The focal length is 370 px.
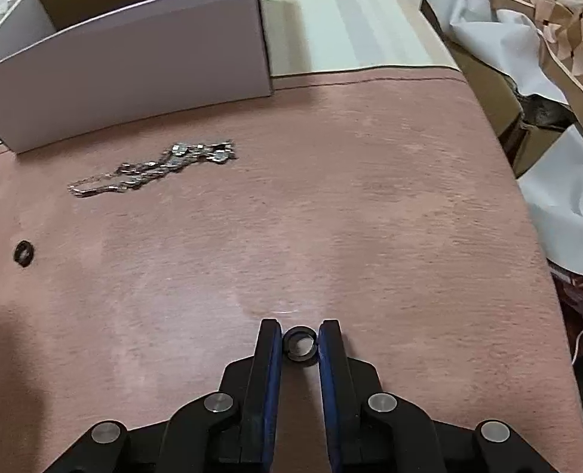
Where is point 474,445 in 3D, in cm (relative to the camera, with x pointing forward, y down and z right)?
(6.0, 4.3, 3.7)

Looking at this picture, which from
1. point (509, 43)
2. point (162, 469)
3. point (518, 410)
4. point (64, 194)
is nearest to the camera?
point (162, 469)

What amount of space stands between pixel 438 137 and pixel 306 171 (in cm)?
6.9

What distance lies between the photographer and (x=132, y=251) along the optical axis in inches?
6.03

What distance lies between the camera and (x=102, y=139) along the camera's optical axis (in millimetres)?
186

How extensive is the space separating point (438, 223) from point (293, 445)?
0.105 m

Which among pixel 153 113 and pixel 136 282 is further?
pixel 153 113

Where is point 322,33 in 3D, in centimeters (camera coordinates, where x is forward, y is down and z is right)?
(21.2, -13.1, 2.0)

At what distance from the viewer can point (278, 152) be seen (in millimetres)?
170

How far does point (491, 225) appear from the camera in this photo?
14.5cm

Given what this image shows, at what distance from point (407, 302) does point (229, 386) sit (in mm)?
78

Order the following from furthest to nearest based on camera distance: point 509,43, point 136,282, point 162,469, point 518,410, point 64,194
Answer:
point 509,43 > point 64,194 > point 136,282 > point 518,410 > point 162,469

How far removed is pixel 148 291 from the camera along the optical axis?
14.4 cm

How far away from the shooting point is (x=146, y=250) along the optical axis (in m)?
0.153

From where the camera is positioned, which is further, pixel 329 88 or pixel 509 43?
pixel 509 43

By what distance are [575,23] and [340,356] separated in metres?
0.720

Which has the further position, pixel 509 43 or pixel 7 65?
pixel 509 43

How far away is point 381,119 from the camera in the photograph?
175 millimetres

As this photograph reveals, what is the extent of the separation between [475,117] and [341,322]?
0.430 feet

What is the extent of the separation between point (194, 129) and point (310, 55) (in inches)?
3.27

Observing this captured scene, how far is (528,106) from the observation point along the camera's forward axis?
1.661 ft

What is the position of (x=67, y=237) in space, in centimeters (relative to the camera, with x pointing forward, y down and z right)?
(16.0, 0.0, -11.2)

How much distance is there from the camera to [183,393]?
0.125 metres
